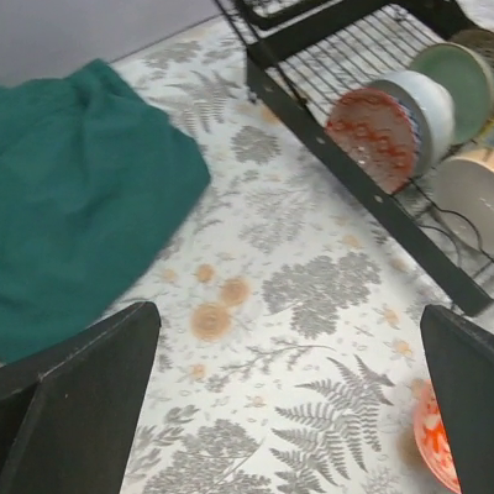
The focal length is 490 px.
Query: State the lateral offset of the green cloth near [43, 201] with respect to the gripper tips. Measure in mm. Tell me briefly.
Result: Maybe 254 mm left.
Query: From the tips of the fingers, how far forward along the approach axis is the green cloth? Measure in mm. Tell me briefly.
Result: 271 mm ahead.
